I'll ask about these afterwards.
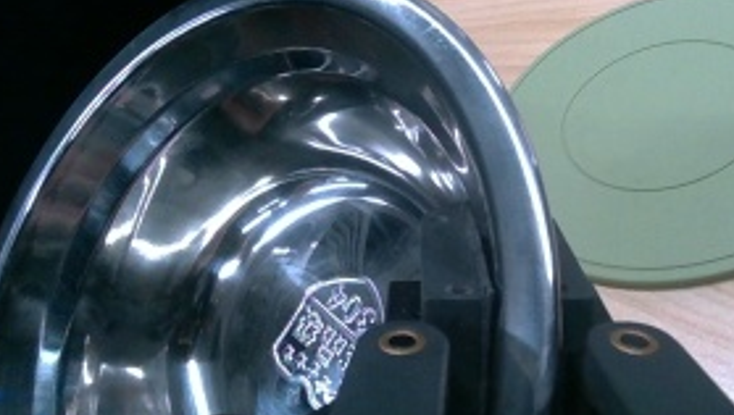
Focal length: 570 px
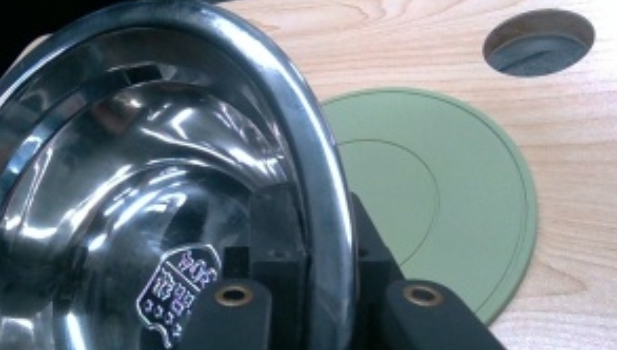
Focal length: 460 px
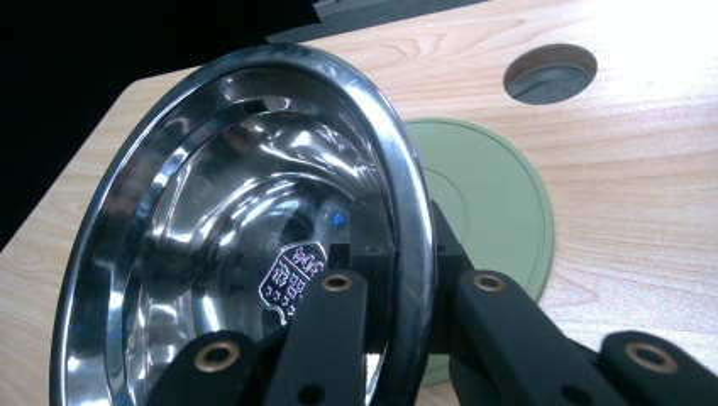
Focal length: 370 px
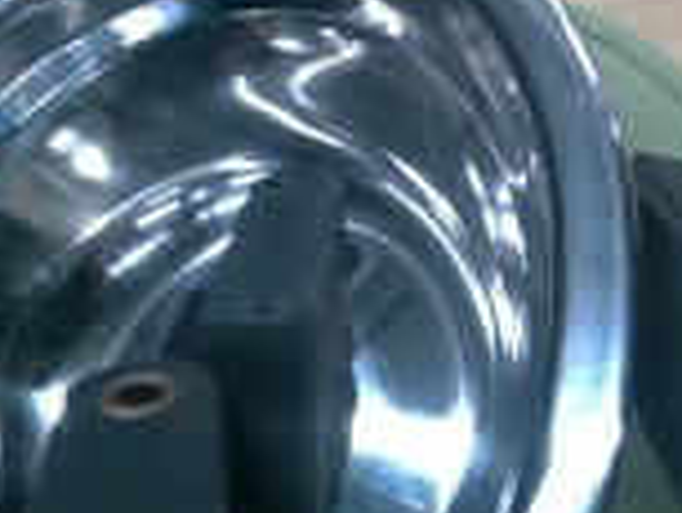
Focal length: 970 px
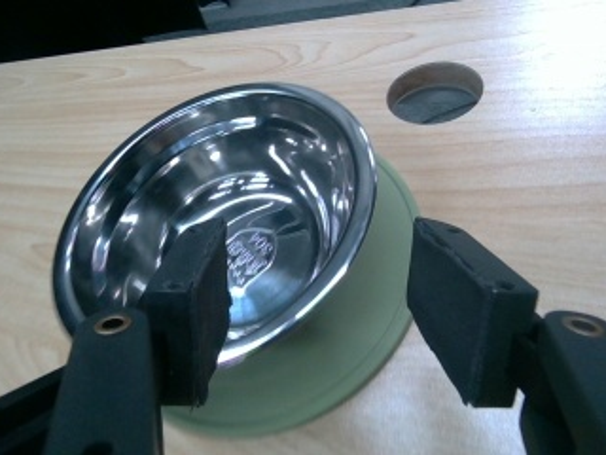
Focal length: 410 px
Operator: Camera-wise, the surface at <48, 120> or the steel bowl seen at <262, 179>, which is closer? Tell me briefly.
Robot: The steel bowl seen at <262, 179> is closer.
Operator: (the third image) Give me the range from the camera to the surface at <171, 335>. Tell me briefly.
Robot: The depth is 13.8 cm.
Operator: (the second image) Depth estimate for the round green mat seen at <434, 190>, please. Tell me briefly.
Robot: That's 21.8 cm.
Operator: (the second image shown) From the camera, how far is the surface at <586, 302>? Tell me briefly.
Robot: Around 17.4 cm.
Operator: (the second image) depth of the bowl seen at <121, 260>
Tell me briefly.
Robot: About 13.7 cm from the camera.
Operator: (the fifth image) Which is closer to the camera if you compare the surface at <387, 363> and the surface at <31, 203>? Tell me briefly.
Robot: It's the surface at <387, 363>.
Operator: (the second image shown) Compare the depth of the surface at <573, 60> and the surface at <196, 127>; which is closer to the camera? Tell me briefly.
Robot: I'd say the surface at <196, 127>.
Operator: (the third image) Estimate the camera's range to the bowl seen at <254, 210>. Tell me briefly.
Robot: 14.9 cm.
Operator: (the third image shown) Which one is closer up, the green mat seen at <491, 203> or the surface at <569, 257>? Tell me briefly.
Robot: Should be the surface at <569, 257>.
